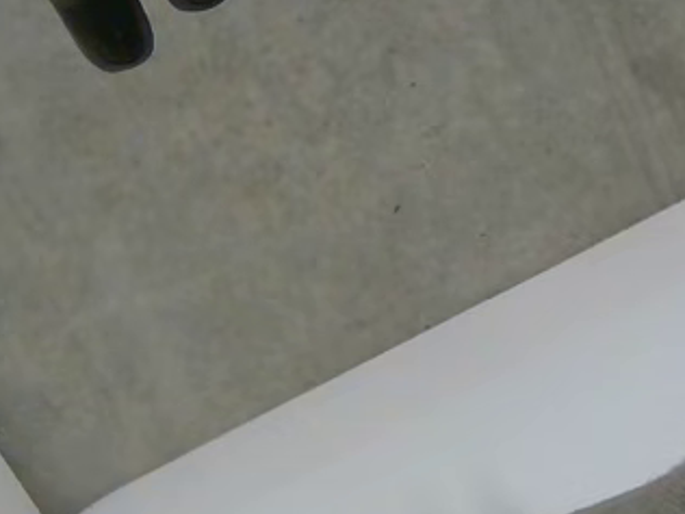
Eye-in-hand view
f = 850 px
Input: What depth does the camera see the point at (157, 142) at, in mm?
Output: Maybe 662 millimetres.
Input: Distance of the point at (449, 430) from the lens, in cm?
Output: Depth: 48.3 centimetres.
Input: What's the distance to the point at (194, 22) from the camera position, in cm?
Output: Around 64.7 centimetres.
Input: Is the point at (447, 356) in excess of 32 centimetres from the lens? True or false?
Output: true
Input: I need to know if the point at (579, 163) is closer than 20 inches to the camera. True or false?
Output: false
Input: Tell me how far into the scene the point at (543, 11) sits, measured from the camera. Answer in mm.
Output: Roughly 654 millimetres from the viewpoint.
